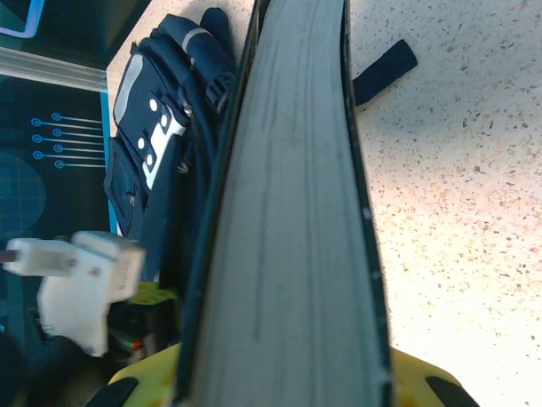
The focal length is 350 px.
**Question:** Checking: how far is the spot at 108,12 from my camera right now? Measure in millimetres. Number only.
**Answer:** 648

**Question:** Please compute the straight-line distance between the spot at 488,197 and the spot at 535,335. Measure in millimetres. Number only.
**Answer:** 85

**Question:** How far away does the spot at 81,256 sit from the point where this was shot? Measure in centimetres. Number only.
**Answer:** 22.5

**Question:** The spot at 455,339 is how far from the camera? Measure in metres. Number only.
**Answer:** 0.232

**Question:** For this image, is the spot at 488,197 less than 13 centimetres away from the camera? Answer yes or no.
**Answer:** No

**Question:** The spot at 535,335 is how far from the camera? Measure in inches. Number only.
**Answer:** 7.8

